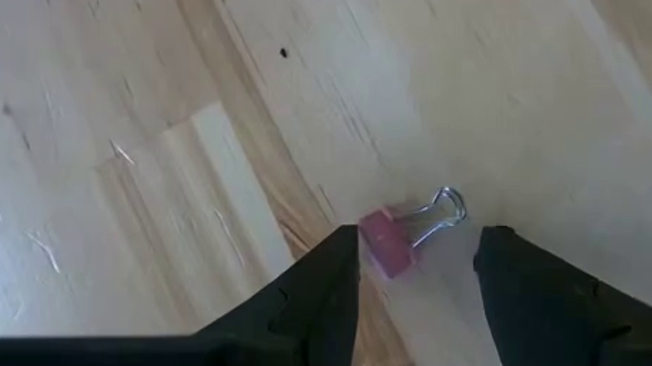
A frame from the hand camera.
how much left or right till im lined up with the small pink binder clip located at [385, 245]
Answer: 1.0 centimetres left
